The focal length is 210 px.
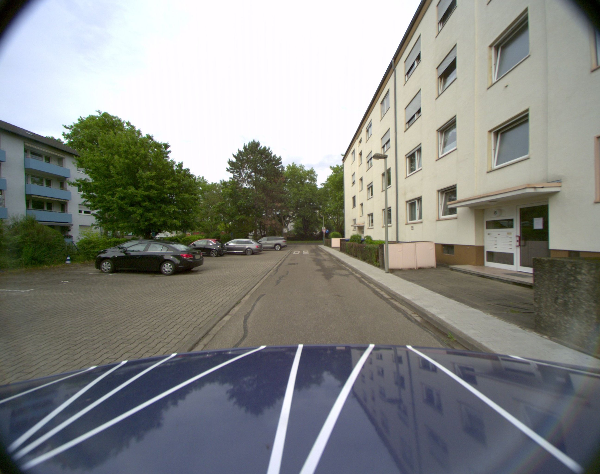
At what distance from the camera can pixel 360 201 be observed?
22.9m

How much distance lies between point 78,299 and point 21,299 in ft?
5.28

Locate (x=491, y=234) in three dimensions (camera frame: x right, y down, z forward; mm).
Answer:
(6542, -173, 7260)

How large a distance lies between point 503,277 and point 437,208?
4216mm

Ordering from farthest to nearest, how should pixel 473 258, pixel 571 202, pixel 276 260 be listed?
pixel 276 260, pixel 473 258, pixel 571 202

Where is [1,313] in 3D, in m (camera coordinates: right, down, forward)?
(-6.90, 1.71, 4.84)

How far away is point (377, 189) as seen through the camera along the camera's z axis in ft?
57.4

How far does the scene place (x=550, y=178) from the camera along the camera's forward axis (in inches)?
205

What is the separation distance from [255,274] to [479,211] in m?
9.01

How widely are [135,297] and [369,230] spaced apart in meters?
17.9

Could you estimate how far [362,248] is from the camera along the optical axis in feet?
38.4

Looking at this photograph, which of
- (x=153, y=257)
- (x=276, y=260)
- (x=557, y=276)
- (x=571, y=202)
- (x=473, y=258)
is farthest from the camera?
(x=276, y=260)

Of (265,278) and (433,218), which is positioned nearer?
(265,278)

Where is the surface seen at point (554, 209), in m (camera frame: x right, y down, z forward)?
(6.16, -0.73, 5.13)

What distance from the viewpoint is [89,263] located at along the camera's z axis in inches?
502

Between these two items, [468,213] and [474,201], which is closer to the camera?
[474,201]

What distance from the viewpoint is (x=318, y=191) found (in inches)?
1934

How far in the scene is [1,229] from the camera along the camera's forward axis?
30.1ft

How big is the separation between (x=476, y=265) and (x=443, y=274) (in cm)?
103

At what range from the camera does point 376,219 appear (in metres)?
17.8

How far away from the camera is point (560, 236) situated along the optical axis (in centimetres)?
501

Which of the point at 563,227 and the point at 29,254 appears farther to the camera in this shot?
the point at 29,254

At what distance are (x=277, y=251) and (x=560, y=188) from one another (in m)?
20.6
